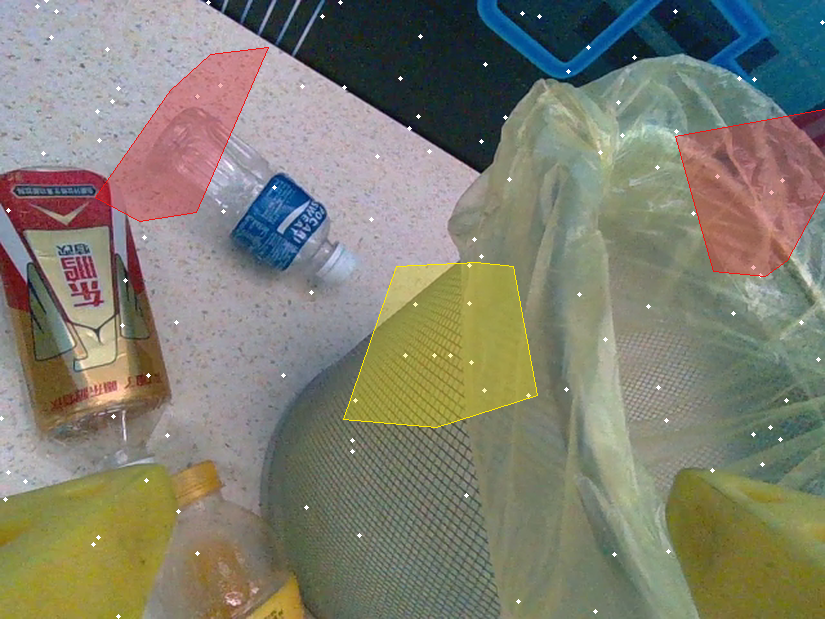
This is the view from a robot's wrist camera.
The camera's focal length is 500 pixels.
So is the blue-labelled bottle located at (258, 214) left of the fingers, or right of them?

Left

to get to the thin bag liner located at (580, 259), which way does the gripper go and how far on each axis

Right: 3.8 cm, up: 2.9 cm, forward: 4.5 cm

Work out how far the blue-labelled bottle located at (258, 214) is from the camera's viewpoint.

About 35.2 cm

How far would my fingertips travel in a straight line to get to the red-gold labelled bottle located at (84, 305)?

About 23.9 cm

